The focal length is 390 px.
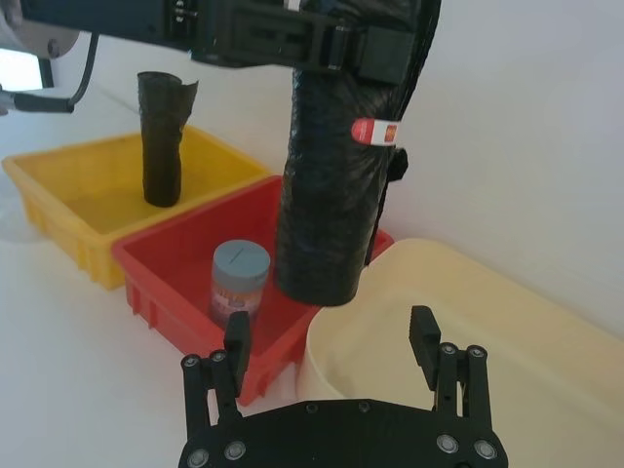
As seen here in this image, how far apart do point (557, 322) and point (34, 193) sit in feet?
1.76

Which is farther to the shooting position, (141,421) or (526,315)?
(526,315)

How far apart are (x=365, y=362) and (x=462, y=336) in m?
0.11

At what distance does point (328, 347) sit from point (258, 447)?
0.835 feet

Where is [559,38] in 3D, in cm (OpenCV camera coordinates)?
(20.7, -16.2, 31.4)

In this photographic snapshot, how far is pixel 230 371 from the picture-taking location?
0.14m

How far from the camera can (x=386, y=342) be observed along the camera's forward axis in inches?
14.56

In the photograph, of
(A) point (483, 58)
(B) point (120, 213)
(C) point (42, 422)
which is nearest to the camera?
(C) point (42, 422)

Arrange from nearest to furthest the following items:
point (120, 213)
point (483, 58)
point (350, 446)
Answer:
point (350, 446) → point (483, 58) → point (120, 213)

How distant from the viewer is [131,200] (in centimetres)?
49.5

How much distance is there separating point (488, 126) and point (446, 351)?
0.30 metres

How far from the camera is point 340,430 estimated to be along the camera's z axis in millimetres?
105

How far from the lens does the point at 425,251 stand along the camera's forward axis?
0.41 metres

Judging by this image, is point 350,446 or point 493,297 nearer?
point 350,446

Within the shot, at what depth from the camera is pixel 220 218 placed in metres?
0.42

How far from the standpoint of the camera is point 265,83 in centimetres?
50.4

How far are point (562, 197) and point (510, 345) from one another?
15.4cm

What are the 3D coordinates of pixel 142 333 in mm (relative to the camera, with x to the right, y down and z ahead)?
(-147, 89, 340)

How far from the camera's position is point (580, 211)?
0.35 m

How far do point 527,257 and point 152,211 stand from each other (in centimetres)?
43.7

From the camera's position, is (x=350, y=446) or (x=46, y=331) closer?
(x=350, y=446)

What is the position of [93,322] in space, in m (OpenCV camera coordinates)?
(-0.193, 0.079, 0.343)

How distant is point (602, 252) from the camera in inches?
13.73
